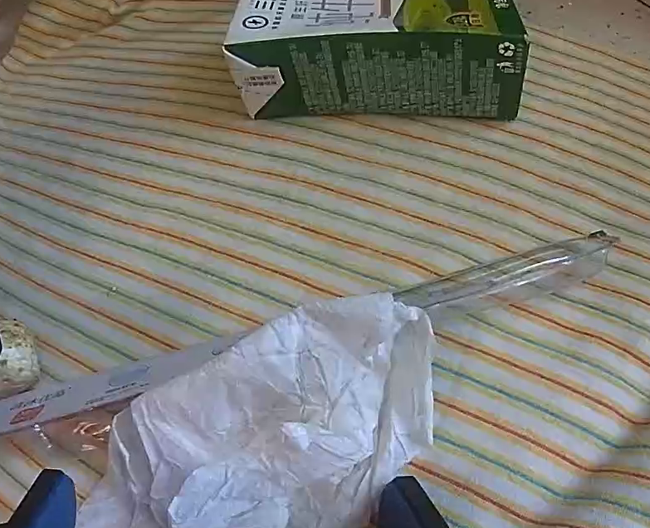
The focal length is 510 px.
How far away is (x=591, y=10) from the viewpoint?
0.249m

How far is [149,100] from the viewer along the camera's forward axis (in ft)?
0.720

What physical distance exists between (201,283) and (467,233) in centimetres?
8.6

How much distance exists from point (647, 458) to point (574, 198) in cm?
8.8

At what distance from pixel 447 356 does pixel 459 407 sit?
0.015 meters

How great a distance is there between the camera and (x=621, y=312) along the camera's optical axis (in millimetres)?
136

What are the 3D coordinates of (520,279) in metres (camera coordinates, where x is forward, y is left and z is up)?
(0.147, -0.059, -0.003)

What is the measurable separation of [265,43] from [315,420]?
0.126 m

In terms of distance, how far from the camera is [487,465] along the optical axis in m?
0.117

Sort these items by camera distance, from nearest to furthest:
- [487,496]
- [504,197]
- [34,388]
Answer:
[487,496] < [34,388] < [504,197]

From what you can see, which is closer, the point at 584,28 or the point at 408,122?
the point at 408,122

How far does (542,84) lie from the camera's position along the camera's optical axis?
0.195m

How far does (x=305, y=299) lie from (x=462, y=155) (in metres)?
0.078

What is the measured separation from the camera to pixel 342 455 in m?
0.113

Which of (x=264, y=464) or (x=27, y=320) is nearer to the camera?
(x=264, y=464)

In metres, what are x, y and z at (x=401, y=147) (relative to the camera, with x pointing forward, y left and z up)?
(0.182, -0.029, 0.042)

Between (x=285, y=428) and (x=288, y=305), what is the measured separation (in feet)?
0.152

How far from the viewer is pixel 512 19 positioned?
15.6 centimetres

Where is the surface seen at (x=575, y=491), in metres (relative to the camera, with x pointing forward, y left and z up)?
(0.110, -0.067, -0.053)

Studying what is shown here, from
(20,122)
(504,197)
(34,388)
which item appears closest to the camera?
(34,388)

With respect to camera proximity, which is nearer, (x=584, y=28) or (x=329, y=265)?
(x=329, y=265)

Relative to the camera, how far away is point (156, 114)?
21.3cm

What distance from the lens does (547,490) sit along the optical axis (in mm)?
112
